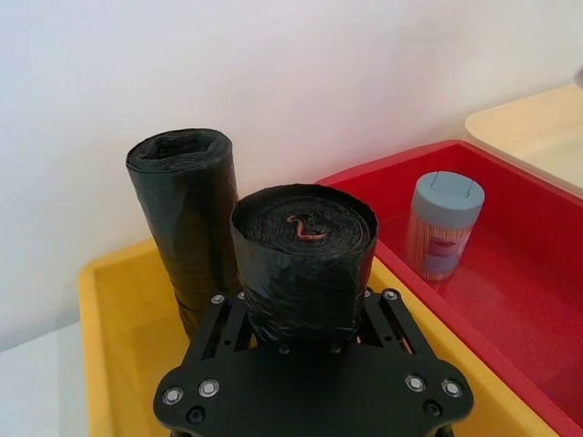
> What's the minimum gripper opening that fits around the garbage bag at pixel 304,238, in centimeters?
4.4
